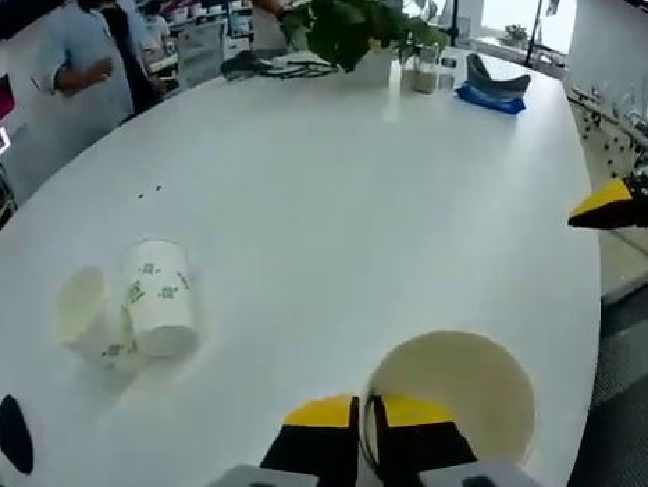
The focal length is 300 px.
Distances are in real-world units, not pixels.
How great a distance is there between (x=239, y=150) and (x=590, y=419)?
578 millimetres

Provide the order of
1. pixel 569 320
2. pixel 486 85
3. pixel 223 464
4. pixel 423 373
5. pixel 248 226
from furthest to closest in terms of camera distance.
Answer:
pixel 486 85
pixel 248 226
pixel 569 320
pixel 223 464
pixel 423 373

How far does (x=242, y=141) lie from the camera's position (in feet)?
1.608

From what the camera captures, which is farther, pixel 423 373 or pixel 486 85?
pixel 486 85

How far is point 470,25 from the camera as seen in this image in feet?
11.941

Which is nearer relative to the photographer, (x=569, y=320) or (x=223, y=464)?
(x=223, y=464)

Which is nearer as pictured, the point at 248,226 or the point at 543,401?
the point at 543,401

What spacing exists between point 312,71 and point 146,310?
2.855 ft

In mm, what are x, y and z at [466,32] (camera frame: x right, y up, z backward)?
(1998, 3251, -3230)

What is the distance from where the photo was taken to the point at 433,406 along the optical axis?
0.270 feet

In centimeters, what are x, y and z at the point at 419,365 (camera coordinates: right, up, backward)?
(4.0, -5.3, -11.6)

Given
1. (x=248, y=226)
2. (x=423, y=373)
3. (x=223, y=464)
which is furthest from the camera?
(x=248, y=226)

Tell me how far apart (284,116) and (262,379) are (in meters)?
0.503

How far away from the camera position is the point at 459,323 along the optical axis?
0.223m

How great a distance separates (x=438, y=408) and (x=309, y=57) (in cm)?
124.2

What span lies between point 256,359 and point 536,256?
0.300 m

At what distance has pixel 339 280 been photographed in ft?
0.874

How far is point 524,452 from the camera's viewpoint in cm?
7.0

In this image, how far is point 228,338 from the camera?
0.232 metres

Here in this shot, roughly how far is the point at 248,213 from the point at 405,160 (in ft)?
0.756

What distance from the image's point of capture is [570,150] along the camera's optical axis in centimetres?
44.7

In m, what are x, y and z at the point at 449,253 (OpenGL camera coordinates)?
(0.126, -0.010, -0.277)

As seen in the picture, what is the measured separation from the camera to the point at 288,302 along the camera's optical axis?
9.99 inches
